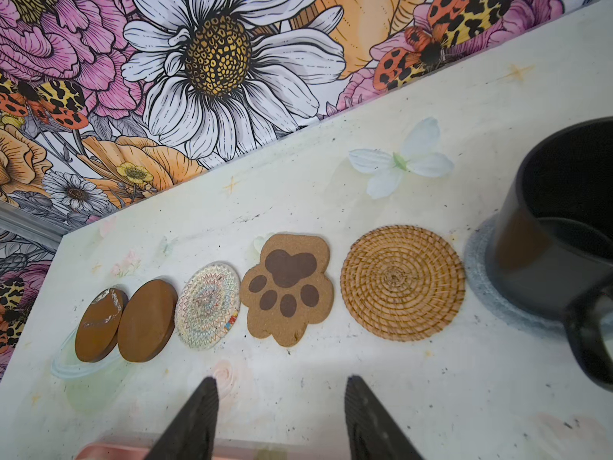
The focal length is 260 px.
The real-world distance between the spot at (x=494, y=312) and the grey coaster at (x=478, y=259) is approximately 42 millimetres.
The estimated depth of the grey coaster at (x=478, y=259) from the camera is 235 millimetres.
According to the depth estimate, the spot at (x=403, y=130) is 335 millimetres from the camera.
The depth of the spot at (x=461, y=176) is 282 millimetres.
